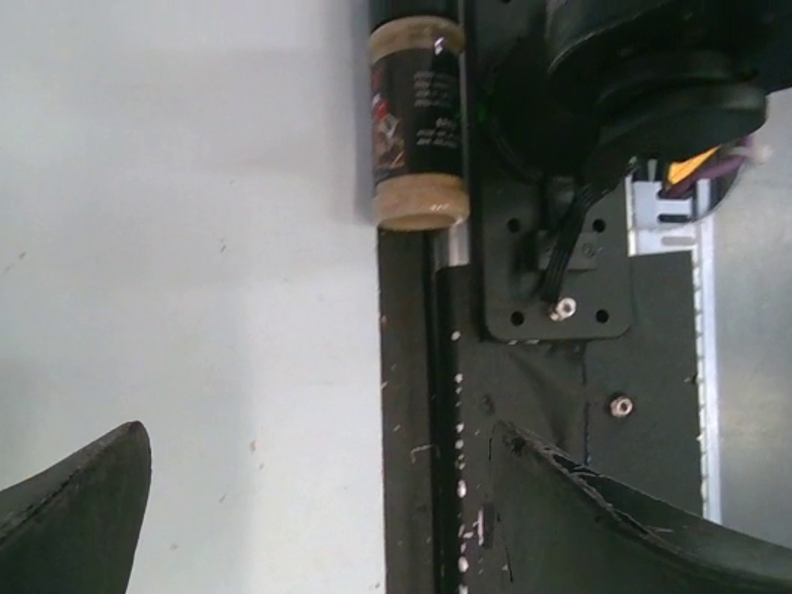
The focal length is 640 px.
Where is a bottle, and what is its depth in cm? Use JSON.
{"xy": [416, 37], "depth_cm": 25.0}
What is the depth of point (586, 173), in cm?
25.7
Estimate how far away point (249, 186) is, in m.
0.27
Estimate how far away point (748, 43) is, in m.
0.16
